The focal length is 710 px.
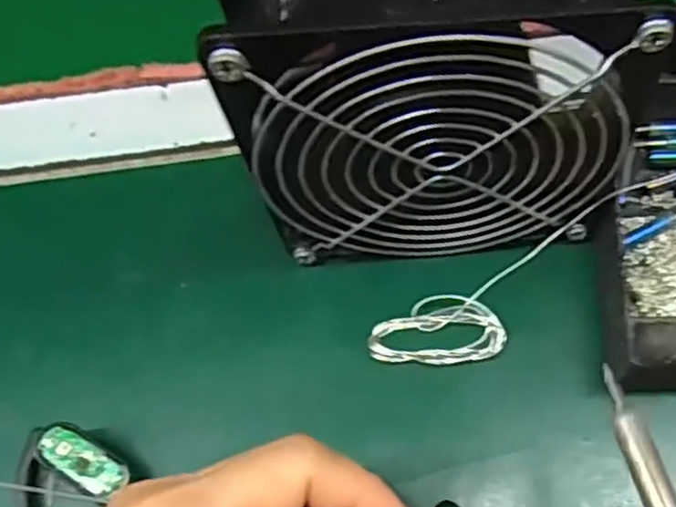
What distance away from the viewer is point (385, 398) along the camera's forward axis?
0.838ft

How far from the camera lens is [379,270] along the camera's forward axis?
0.276 metres

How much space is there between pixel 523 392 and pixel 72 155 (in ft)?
0.677

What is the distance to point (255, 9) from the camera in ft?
0.658

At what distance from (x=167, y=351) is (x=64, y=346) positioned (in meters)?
0.038

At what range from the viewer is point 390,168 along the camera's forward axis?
22.5 cm

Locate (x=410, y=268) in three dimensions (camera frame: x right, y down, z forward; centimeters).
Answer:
(2.9, 0.6, 27.2)

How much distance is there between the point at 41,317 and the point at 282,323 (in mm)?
90

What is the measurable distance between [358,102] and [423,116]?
0.020 metres

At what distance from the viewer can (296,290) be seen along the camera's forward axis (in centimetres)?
28.3

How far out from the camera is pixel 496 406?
0.251 metres

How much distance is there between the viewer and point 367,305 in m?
0.272

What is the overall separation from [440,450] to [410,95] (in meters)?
0.124

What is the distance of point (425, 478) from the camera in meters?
0.245

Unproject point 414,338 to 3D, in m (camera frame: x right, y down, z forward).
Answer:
(0.029, 0.032, 0.264)

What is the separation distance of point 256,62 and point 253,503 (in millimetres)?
108

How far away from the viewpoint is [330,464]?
0.182 metres

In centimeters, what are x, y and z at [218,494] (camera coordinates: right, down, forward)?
(-2.8, 5.8, 17.2)
